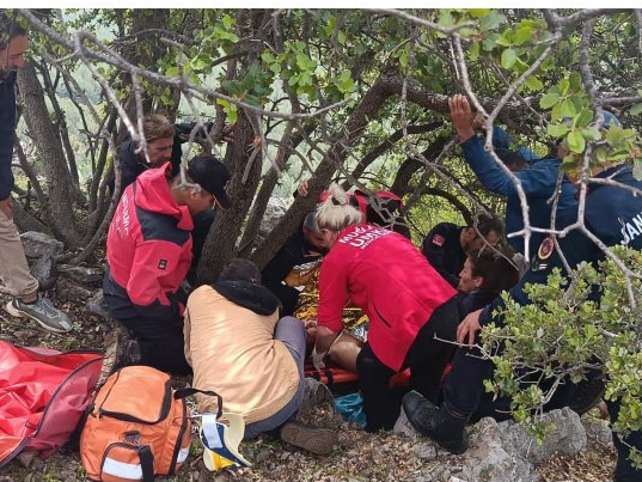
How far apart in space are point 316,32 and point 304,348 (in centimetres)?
175

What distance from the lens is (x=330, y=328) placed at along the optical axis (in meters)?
3.76

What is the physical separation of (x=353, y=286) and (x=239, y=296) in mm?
666

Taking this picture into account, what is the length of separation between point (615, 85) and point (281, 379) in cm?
248

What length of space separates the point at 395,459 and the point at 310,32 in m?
2.32

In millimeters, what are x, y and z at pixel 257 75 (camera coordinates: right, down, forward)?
(-258, -676, 2589)

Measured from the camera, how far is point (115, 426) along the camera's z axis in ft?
9.63

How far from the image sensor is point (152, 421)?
2928 mm

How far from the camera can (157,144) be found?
3940 millimetres

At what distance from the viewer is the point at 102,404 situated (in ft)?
9.83

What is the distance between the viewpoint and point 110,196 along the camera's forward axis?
5148mm

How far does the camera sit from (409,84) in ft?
11.0

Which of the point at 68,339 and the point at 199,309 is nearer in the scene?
the point at 199,309

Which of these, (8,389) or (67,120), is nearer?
(8,389)

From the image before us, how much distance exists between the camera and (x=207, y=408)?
10.5 ft

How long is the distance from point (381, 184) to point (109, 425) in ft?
9.54

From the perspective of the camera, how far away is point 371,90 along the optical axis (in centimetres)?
346

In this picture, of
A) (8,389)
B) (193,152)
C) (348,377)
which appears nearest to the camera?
(8,389)

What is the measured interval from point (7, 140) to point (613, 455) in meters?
4.20

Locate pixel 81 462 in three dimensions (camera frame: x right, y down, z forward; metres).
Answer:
(-1.16, 1.07, 3.09)

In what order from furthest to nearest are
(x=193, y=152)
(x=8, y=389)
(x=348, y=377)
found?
(x=193, y=152) → (x=348, y=377) → (x=8, y=389)

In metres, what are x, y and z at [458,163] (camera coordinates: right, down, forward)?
(1.14, -0.64, 5.15)

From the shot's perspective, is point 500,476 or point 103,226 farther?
point 103,226
